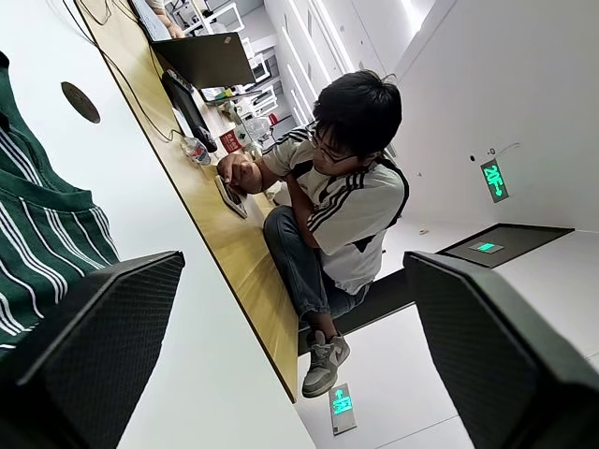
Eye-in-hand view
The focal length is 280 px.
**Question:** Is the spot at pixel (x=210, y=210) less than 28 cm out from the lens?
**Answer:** no

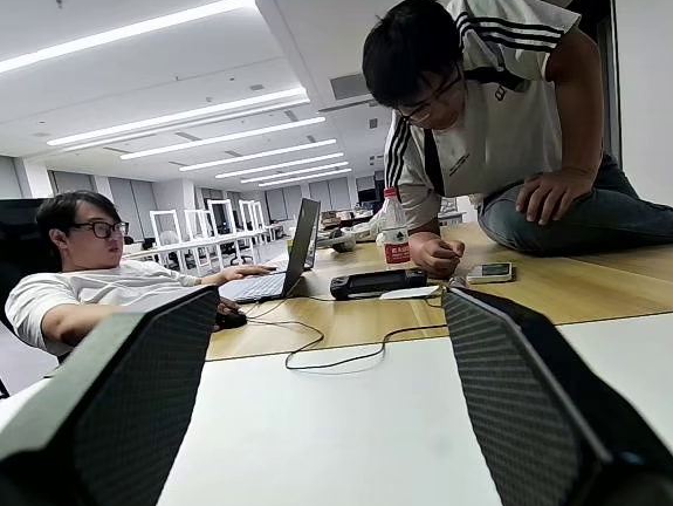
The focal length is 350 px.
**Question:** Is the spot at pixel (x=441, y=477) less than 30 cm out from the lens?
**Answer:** yes

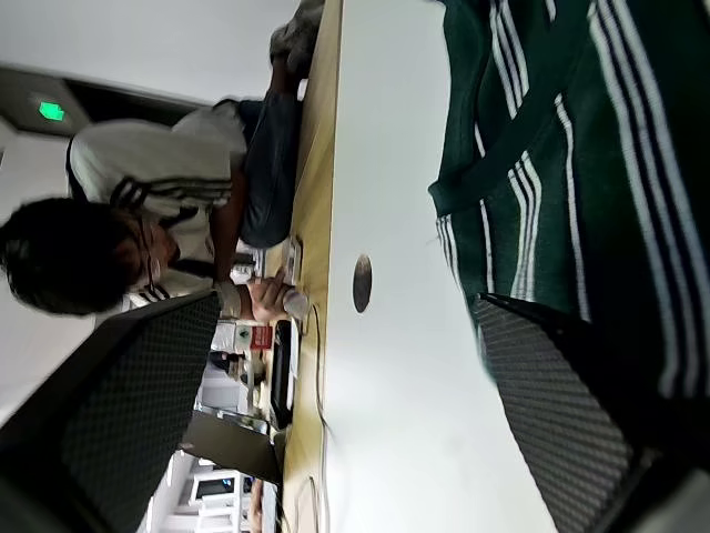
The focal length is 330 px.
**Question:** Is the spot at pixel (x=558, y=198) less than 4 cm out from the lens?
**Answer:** no

